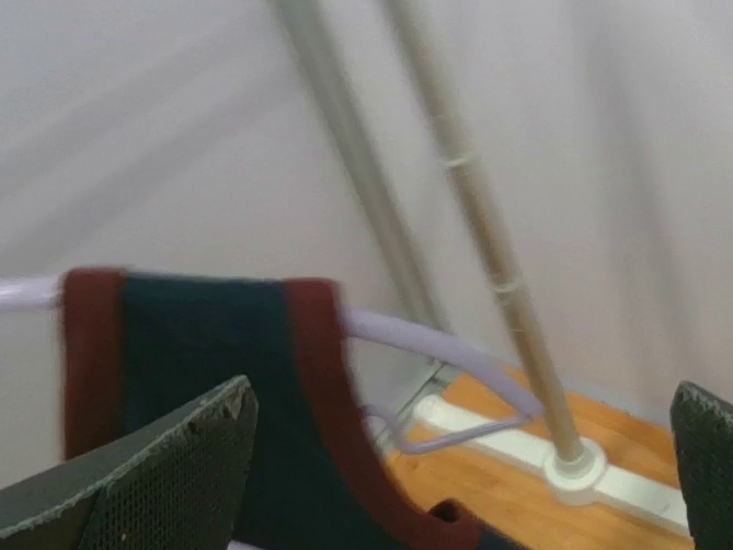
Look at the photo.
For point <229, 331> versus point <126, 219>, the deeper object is point <126, 219>.
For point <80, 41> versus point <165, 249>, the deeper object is point <165, 249>.
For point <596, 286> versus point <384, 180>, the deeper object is point <384, 180>.
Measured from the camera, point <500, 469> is 656 mm away.
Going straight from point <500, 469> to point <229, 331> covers 481 mm.
